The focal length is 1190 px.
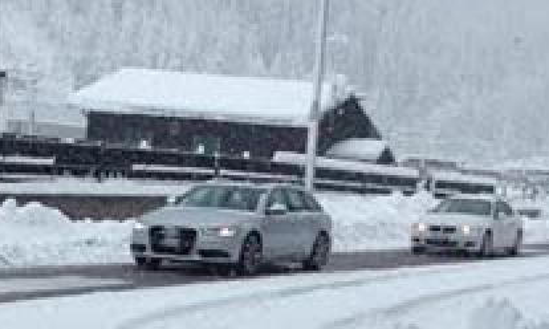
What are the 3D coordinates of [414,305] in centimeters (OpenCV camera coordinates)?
(185, 187, 1572)

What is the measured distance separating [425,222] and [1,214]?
430 inches

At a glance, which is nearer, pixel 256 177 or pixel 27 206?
pixel 27 206

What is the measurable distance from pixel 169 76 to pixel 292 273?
53.0m

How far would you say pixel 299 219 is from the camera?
21036 millimetres

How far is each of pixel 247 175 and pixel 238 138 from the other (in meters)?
28.6

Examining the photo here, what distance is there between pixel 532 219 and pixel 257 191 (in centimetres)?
3886

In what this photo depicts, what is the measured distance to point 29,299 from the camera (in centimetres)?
1417

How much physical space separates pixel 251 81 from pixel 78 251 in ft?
170

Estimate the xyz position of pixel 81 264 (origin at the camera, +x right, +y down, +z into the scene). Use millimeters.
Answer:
(-3191, 1655, 19736)

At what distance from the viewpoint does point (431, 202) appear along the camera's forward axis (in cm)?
4588

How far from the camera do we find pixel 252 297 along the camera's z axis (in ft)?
50.5

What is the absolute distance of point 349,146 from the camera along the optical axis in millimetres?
70109

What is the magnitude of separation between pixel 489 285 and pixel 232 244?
4365 mm

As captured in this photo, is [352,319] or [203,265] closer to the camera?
[352,319]

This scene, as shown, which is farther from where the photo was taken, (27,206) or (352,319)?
(27,206)

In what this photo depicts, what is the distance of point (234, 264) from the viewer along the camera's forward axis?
19125mm

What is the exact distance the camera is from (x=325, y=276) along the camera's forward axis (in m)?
20.0

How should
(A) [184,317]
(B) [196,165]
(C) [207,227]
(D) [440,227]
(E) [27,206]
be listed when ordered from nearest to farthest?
(A) [184,317] → (C) [207,227] → (E) [27,206] → (D) [440,227] → (B) [196,165]

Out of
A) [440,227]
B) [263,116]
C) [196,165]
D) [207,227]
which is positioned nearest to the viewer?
[207,227]

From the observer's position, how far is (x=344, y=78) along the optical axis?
7195 centimetres

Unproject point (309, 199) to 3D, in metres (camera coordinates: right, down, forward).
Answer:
(0.65, 0.65, 21.98)

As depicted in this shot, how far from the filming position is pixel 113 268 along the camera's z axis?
757 inches
